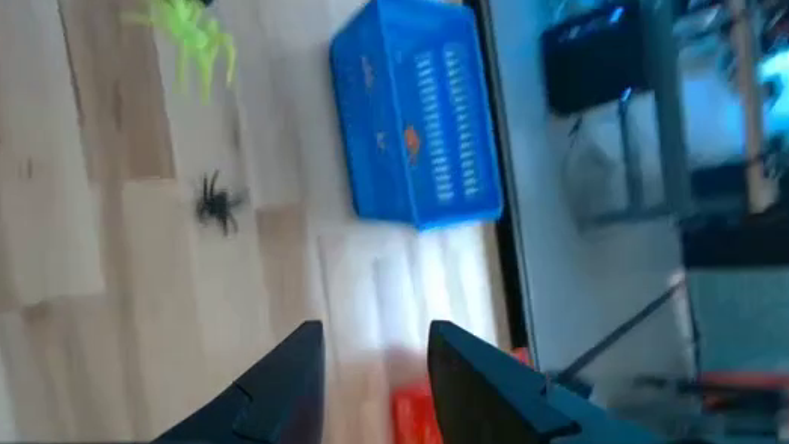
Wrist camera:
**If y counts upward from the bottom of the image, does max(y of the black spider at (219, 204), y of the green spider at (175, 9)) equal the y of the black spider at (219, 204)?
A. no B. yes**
A.

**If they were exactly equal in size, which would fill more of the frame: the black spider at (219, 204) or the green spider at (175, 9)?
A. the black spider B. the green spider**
B.

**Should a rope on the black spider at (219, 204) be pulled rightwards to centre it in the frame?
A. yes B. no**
A.

